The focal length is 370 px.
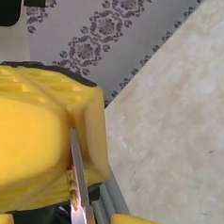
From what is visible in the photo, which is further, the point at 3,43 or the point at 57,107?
the point at 3,43

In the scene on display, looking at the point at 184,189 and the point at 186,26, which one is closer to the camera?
the point at 184,189

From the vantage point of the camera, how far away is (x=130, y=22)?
69.1cm

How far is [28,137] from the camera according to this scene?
0.328 ft

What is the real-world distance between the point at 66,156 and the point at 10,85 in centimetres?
3.5

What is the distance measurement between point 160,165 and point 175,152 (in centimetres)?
2.4

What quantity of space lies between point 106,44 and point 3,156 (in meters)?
0.611

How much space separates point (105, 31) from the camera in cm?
68.6

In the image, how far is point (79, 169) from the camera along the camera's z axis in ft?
0.317

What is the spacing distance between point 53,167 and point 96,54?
0.615 metres

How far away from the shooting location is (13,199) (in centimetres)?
11.3

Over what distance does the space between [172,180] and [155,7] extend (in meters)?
0.365

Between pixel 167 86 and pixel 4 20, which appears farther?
pixel 167 86

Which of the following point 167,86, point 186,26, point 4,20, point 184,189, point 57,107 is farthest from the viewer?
point 186,26

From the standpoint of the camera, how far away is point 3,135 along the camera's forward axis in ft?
0.336

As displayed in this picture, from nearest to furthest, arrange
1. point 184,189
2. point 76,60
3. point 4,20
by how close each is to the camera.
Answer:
point 4,20 → point 184,189 → point 76,60

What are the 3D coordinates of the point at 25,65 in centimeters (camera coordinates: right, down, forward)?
(-3.7, -2.0, 15.6)

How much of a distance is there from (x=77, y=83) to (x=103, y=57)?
0.579 metres

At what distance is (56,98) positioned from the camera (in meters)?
0.108

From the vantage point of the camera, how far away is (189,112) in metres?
0.491

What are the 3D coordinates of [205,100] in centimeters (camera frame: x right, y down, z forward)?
(11.5, -1.5, 48.3)

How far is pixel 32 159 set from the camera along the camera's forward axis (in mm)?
99

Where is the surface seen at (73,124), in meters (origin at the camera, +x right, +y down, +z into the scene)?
(-0.011, 0.003, 0.101)
